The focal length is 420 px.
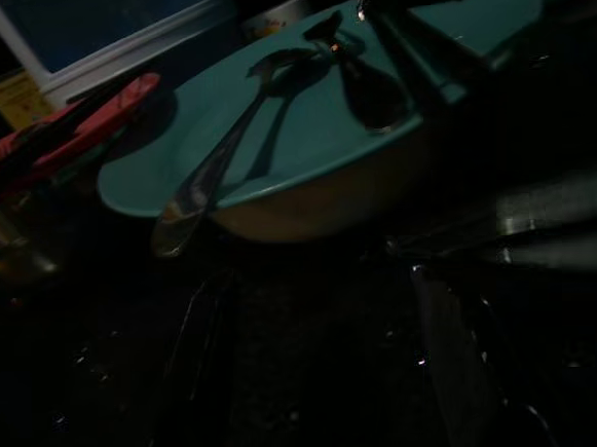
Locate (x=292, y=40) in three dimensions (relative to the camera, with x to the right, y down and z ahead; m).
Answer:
(-0.004, -0.126, 0.285)

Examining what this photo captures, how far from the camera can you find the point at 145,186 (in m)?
0.19

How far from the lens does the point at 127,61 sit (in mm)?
386

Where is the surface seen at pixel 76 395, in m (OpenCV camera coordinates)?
(-0.097, 0.075, 0.184)

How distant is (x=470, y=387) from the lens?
0.239 ft

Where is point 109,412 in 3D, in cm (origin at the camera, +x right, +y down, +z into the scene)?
(-7.5, 7.5, 16.7)

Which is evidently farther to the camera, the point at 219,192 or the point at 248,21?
the point at 248,21

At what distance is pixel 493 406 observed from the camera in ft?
0.21

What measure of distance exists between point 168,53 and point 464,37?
1.045 feet

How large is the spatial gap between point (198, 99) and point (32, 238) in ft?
0.42

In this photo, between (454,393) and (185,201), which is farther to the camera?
(185,201)

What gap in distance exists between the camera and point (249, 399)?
14.2 cm

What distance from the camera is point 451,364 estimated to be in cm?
8.1

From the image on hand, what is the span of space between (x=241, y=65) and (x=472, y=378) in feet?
0.87

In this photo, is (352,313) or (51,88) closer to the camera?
(352,313)

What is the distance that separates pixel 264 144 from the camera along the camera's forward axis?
0.656ft

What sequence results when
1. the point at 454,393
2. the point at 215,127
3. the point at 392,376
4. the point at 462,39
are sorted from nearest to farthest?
the point at 454,393 → the point at 392,376 → the point at 462,39 → the point at 215,127

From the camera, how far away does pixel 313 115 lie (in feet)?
0.69

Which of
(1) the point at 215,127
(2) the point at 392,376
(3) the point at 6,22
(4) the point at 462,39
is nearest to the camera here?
(2) the point at 392,376

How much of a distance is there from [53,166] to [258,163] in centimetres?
11.7

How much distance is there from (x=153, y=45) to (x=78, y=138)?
0.20m

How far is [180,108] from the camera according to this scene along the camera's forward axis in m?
0.27

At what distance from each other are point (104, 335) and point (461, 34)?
21.4 cm
